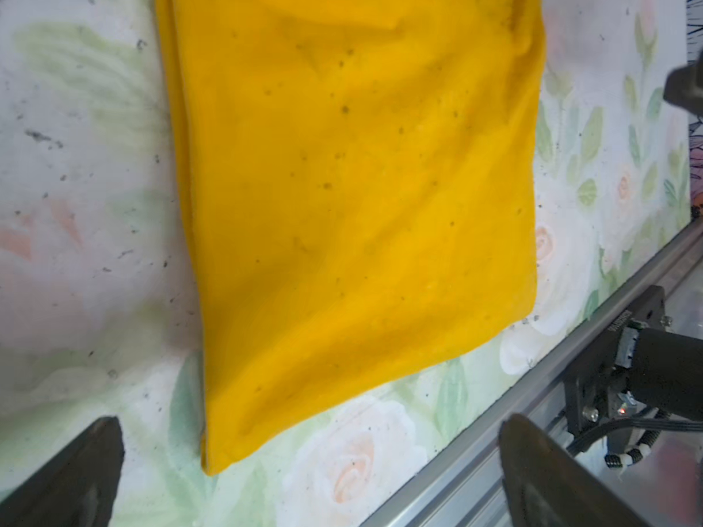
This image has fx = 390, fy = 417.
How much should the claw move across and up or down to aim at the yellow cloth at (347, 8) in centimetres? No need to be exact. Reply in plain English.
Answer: For the TCP to aim directly at the yellow cloth at (347, 8), the required in-plane correction is 2 centimetres to the right and 9 centimetres up.
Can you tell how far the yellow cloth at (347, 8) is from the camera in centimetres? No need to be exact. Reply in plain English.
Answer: In this image, the depth of the yellow cloth at (347, 8) is roughly 16 centimetres.
